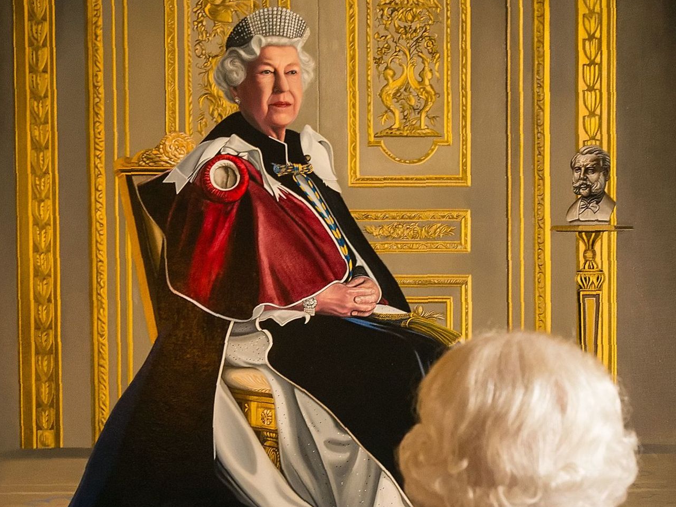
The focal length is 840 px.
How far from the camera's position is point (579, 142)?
2.58m

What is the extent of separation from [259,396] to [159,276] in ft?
1.58

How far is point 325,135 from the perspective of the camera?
8.49 ft

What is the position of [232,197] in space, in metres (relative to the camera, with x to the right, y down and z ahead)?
(-0.32, -0.17, 2.58)

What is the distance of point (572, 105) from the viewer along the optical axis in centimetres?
258

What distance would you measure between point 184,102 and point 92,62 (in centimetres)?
31

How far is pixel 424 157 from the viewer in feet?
8.48

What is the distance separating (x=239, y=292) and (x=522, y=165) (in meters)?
0.95

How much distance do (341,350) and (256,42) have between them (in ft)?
3.19

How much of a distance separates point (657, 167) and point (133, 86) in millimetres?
1620

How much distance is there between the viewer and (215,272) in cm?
257

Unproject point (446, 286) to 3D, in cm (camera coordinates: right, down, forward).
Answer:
(33, 10, 258)

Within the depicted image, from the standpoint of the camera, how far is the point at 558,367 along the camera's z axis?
123cm

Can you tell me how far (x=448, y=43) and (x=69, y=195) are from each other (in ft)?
4.11

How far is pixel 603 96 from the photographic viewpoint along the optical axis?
258cm

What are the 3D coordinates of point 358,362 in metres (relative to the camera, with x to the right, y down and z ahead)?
(0.06, 0.33, 2.54)

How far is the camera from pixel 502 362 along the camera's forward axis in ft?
4.08

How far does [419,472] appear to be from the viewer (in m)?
1.32
